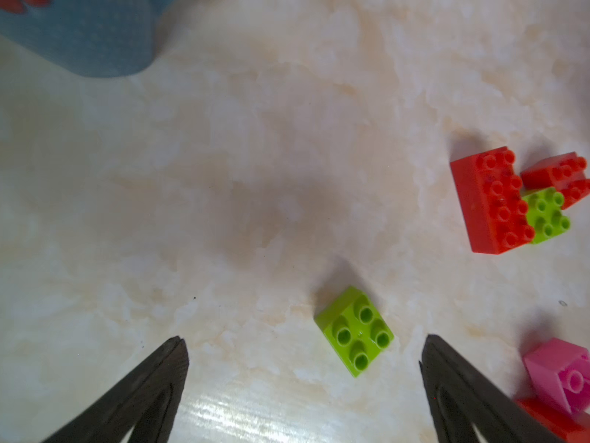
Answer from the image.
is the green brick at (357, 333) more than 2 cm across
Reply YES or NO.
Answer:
YES.
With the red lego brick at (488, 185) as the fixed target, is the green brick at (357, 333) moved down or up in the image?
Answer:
up
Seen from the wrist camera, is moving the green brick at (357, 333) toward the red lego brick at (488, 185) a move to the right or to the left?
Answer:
right
